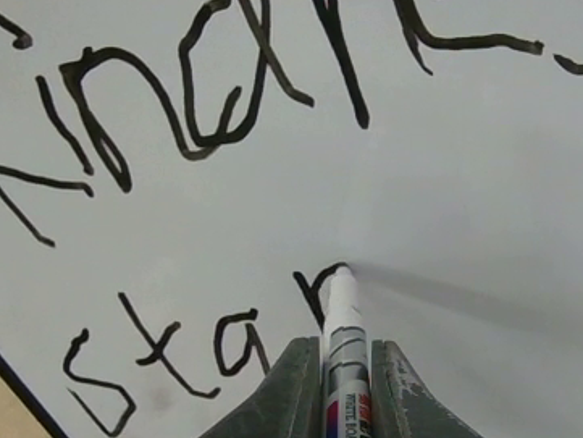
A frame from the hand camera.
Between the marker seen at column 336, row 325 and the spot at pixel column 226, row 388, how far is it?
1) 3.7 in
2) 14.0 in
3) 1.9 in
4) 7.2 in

1

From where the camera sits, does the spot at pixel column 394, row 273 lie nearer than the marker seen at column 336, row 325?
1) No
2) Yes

1

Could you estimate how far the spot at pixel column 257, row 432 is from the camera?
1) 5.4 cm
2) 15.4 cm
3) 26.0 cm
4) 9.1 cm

4

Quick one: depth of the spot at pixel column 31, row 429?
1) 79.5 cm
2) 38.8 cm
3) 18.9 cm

2

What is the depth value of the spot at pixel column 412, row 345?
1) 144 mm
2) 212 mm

2

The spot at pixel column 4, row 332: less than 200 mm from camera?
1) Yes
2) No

2

